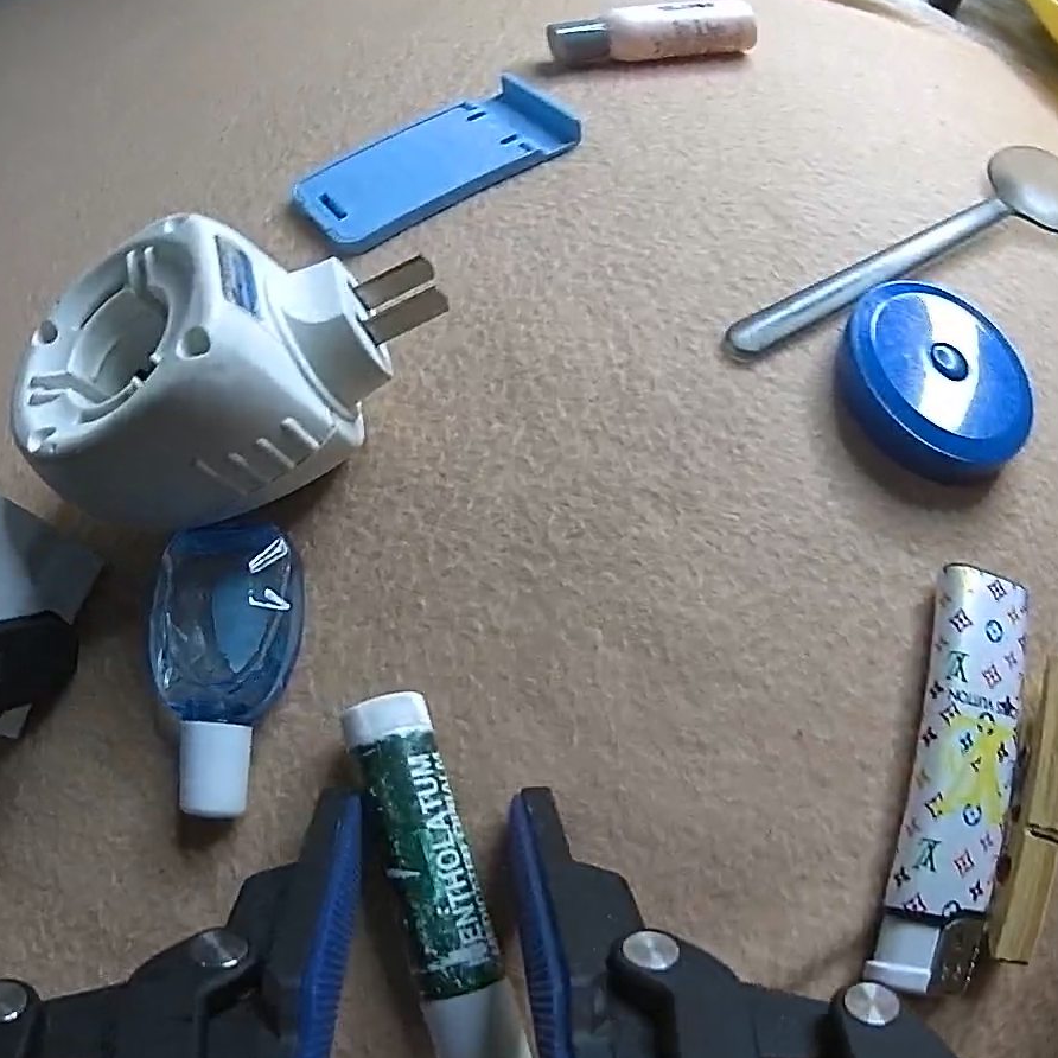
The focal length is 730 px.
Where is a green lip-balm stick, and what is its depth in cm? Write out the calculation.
Position in the image: (437, 856)
Edges: (403, 904), (479, 881)
Size in pixels = √((479 - 403)² + (904 - 881)²) = 79 px
Real size ≈ 1.3 cm
Depth = focal length × real size / size in pixels = 730 × 1.3 / 79 = 12.0 cm
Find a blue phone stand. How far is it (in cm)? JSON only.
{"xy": [437, 163], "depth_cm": 17.1}
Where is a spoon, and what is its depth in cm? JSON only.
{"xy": [905, 257], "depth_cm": 14.3}
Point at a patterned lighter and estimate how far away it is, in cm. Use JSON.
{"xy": [958, 762], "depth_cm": 10.5}
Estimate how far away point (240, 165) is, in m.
0.19
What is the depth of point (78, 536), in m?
0.16
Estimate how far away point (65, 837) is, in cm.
13.9
